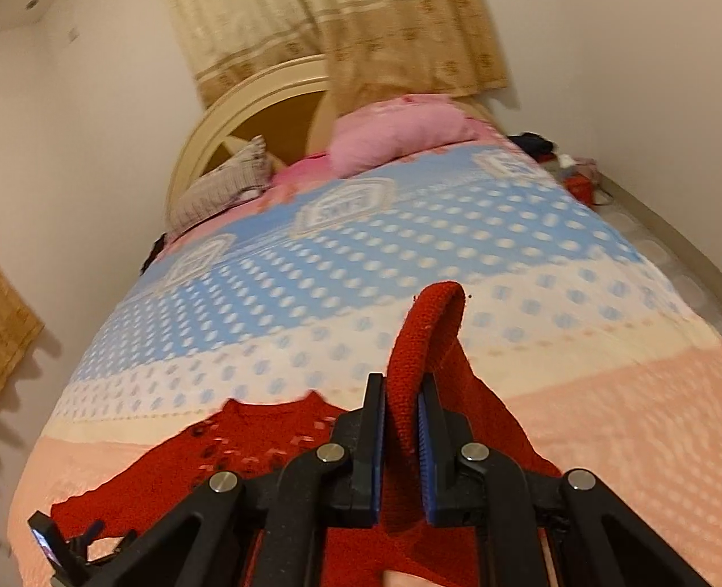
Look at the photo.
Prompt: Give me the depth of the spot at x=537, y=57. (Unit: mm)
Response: The spot at x=537, y=57 sits 1314 mm from the camera.

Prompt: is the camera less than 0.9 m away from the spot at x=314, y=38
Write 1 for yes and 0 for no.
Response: 0

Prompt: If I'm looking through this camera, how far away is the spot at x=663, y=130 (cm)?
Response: The spot at x=663, y=130 appears at a camera distance of 92 cm.

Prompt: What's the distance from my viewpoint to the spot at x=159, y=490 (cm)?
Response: From the lens, the spot at x=159, y=490 is about 41 cm away.

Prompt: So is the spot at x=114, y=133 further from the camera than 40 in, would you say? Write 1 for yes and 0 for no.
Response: 1

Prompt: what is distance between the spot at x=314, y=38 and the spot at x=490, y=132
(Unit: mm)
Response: The vector from the spot at x=314, y=38 to the spot at x=490, y=132 has a length of 954 mm.

